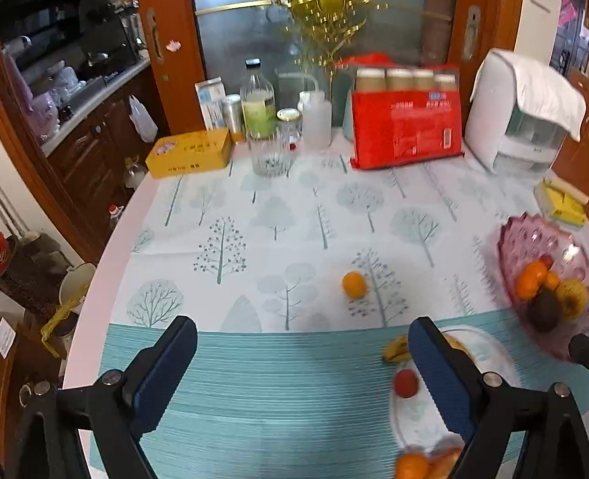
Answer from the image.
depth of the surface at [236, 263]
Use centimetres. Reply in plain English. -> 41.6 centimeters or so.
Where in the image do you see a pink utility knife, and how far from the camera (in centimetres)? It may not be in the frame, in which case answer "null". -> null
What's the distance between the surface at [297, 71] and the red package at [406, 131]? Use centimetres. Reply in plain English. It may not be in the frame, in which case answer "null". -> About 30.0 centimeters.
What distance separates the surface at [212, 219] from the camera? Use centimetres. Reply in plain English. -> It's roughly 47.5 centimeters from the lens.
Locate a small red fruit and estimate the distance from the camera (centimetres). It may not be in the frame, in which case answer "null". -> [406, 383], 26.4 centimeters
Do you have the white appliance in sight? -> Yes
